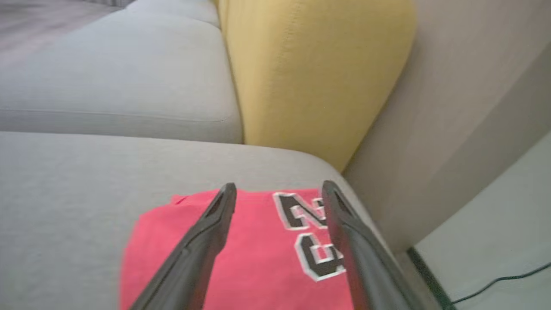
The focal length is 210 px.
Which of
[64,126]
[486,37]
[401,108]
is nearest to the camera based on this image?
[486,37]

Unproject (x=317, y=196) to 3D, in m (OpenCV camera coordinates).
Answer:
(0.061, 0.035, 0.311)

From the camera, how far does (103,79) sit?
468 millimetres

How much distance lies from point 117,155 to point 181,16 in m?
1.392

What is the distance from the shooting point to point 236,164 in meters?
0.347

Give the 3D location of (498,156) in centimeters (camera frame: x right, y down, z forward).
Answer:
(44.6, -3.3, 40.8)

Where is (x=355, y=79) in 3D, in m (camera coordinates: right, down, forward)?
(0.164, -0.190, 0.433)

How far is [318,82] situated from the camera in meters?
0.418

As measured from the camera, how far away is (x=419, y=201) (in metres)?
0.466

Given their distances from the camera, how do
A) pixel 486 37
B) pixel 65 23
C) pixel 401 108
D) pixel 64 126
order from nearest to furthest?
pixel 486 37, pixel 64 126, pixel 401 108, pixel 65 23

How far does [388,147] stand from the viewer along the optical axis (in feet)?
1.687

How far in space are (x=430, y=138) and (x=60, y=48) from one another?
94.8 centimetres

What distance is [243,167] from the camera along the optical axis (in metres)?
0.346

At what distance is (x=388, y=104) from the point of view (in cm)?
51.3

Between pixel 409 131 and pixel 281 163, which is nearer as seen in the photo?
pixel 281 163

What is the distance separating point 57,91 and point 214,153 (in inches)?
14.61

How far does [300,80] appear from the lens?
41.2 cm

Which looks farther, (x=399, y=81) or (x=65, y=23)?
(x=65, y=23)

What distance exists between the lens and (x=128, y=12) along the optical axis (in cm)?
96.1

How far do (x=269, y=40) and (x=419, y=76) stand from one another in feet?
1.058

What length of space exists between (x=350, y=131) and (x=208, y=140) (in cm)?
34.5

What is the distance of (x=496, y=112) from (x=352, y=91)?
9.51 inches

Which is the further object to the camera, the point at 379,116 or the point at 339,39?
the point at 379,116
